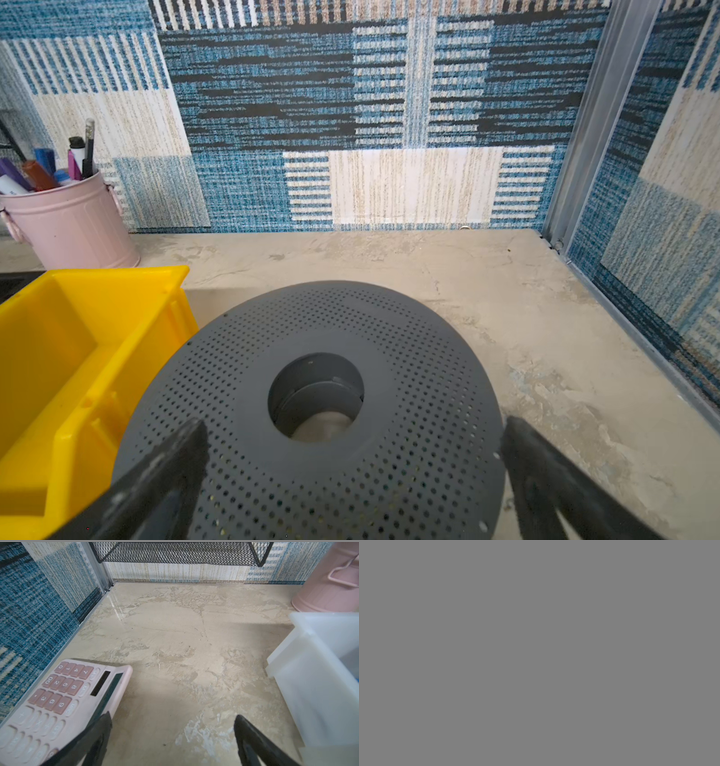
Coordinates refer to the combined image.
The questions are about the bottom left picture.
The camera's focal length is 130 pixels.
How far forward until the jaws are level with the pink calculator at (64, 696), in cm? 5.7
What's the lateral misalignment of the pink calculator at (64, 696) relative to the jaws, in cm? left: 13.6
